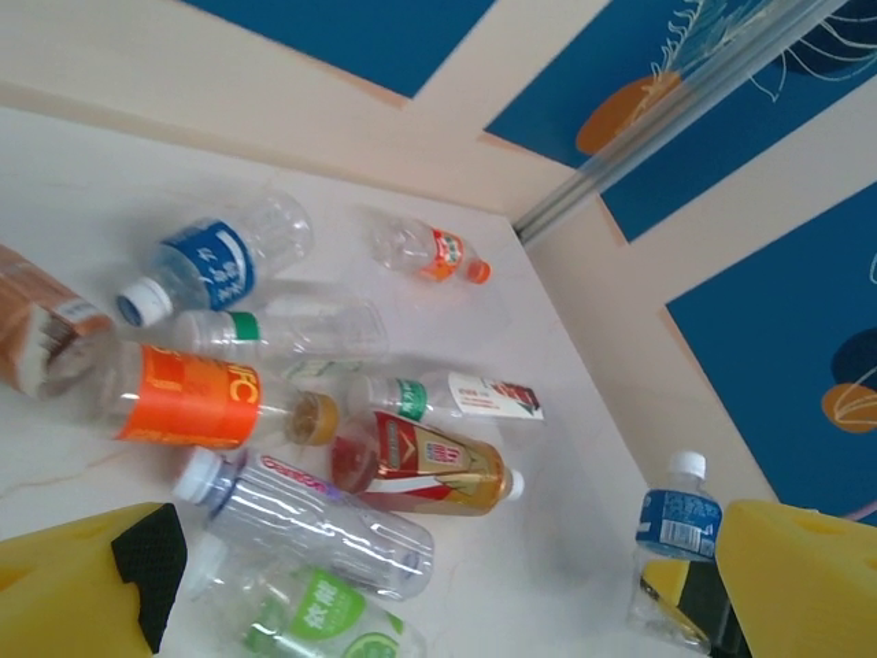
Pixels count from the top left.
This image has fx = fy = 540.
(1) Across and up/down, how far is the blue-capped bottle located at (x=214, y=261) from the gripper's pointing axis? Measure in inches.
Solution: left 6.4 inches and down 1.9 inches
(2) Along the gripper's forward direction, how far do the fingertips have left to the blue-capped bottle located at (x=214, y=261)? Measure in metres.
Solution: ~0.291 metres
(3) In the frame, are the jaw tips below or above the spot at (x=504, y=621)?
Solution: above
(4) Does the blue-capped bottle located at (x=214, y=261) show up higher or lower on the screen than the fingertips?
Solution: higher
